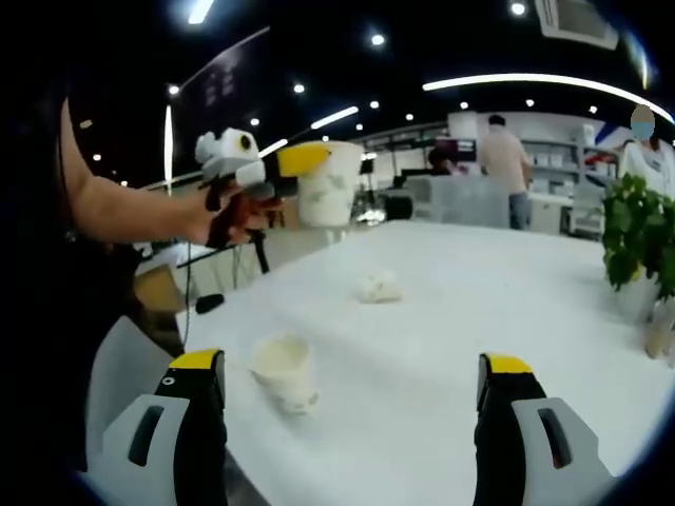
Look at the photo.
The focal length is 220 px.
Checking: how far is the spot at <443, 205> from my camera right now? [centimeters]

110

Find how much deeper the spot at <312, 97> is than the spot at <447, 141> in this image. [centimeters]

85

Work out how far the spot at <507, 213> is from the camera's viewpoint. [centimeters]

87

Which one's nearer, the spot at <482, 279> or the spot at <419, 148>?

spot at <482, 279>

